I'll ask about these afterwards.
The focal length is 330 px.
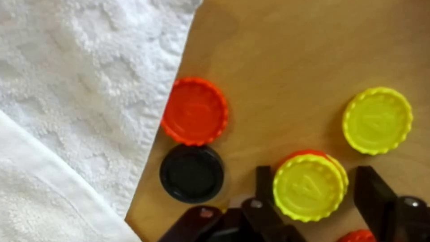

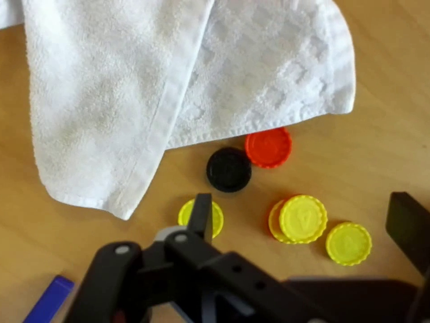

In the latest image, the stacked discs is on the right.
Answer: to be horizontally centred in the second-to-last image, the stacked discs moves left.
